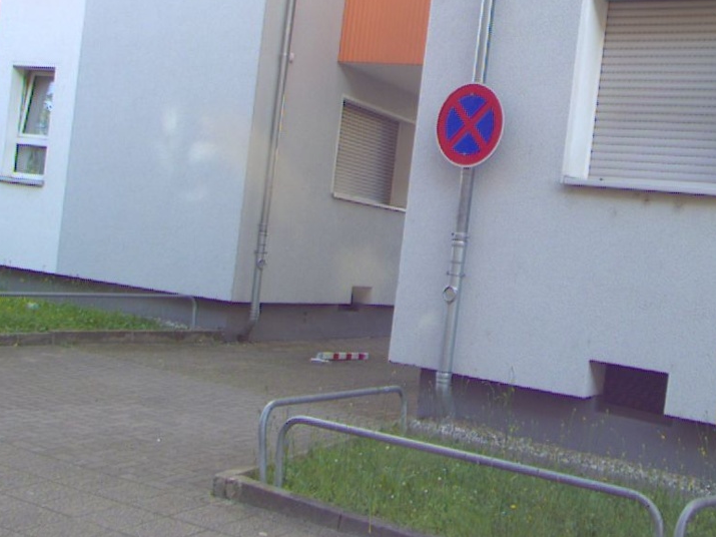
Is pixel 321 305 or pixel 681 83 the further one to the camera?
pixel 321 305

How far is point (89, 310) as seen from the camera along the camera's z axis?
12.0m

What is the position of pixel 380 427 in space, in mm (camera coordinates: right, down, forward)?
(192, 1220, 7891)

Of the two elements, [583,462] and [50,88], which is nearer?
[583,462]

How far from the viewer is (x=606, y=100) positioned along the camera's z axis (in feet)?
22.9

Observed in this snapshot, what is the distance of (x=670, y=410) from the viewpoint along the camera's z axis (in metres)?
6.23

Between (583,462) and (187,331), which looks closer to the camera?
(583,462)

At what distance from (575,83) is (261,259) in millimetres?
6234

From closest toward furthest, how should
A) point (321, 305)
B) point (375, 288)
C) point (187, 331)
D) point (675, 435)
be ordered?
1. point (675, 435)
2. point (187, 331)
3. point (321, 305)
4. point (375, 288)

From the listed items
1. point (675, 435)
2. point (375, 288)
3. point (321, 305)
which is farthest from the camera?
point (375, 288)

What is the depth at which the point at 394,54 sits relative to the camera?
13.0 m

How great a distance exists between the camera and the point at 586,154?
697 centimetres

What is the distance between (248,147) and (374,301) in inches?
146

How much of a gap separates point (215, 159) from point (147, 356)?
2.78 m

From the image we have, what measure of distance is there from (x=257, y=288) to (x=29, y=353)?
9.99ft

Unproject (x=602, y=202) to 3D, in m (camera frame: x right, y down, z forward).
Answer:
(1.69, -0.43, 6.65)

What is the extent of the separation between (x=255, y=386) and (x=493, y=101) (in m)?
3.74

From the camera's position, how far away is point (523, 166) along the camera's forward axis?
7.01m

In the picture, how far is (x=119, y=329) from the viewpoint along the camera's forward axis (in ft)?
37.4

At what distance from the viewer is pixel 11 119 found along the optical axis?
14344mm

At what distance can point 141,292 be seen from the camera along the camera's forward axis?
13154 mm

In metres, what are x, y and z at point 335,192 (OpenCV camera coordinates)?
(-0.27, -1.03, 14.22)

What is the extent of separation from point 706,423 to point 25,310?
8.03 metres
